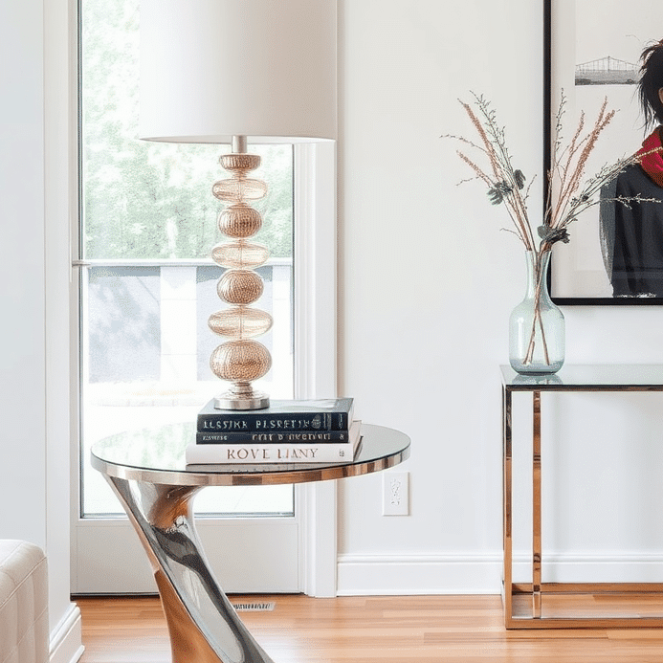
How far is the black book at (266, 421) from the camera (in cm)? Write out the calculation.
Edges: (196, 422), (350, 419)
Actual size: about 27.9 cm
Apparent size = sqrt((350 - 196)^2 + (422 - 419)^2) = 154 px
Focal length: about 1170 px
Depth = focal length * actual size / apparent size = 1170 * 27.9 / 154 = 212.0 cm
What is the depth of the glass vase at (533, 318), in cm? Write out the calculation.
Edges: (542, 249), (542, 374)
Actual size: about 34.2 cm
Apparent size = 374 - 249 = 125 px
Depth = focal length * actual size / apparent size = 1170 * 34.2 / 125 = 320.1 cm
